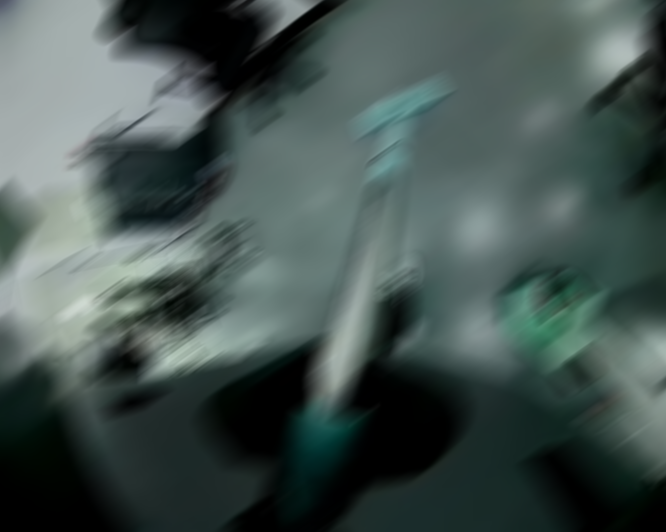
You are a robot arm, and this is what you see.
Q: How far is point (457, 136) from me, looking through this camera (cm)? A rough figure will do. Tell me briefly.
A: Estimated at 51 cm.
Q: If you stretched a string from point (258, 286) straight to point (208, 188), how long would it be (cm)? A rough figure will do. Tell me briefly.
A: About 98 cm.
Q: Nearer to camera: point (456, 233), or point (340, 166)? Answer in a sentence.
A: Point (456, 233) is closer to the camera.
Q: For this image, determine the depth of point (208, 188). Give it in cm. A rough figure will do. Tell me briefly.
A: Maybe 134 cm.
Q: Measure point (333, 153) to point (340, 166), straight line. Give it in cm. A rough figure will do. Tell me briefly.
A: Approximately 9 cm.
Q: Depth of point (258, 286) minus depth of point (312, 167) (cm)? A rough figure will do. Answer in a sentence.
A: Point (258, 286) is farther by 46 cm.
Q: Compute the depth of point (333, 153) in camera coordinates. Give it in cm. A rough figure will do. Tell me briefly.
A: Looks like 79 cm.
